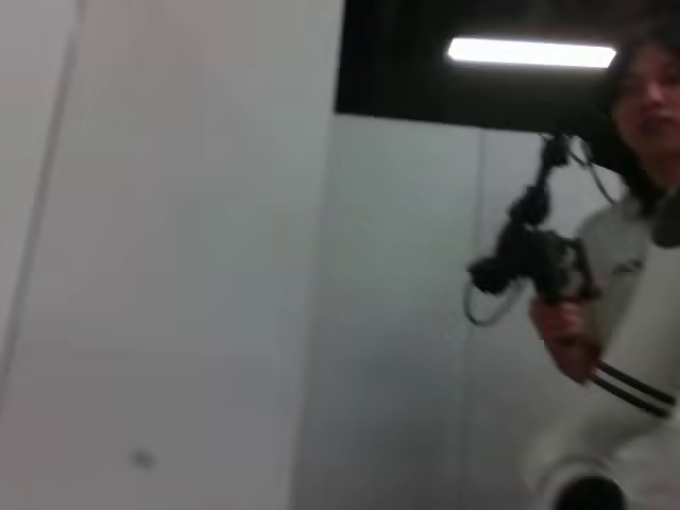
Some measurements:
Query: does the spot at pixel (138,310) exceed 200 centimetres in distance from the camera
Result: no
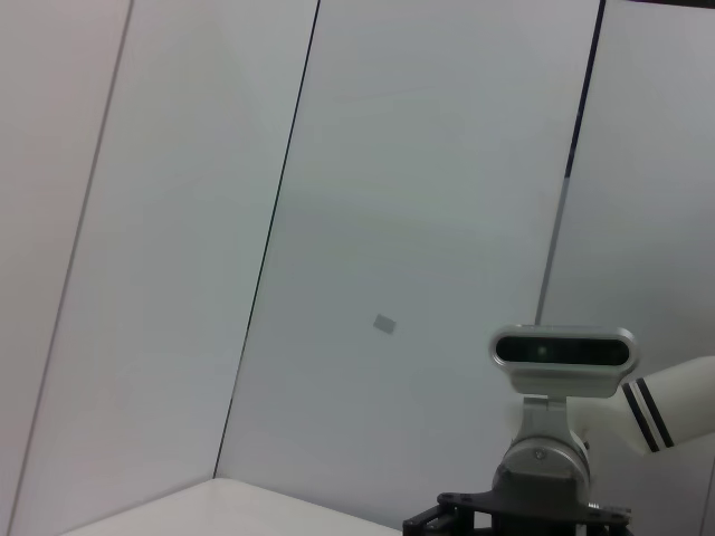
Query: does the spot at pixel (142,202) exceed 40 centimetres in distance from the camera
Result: yes
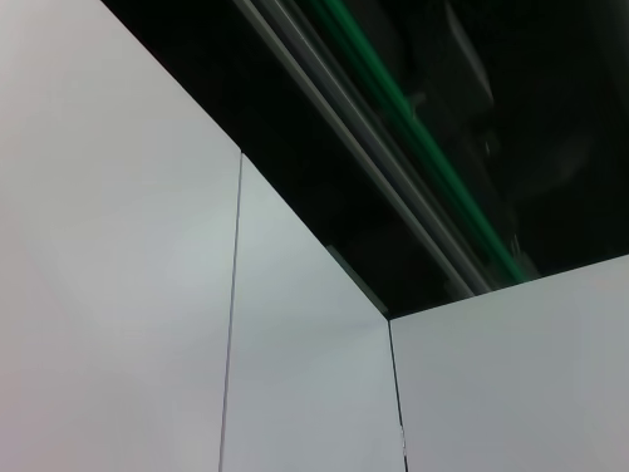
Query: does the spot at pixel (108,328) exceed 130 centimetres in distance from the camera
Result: no
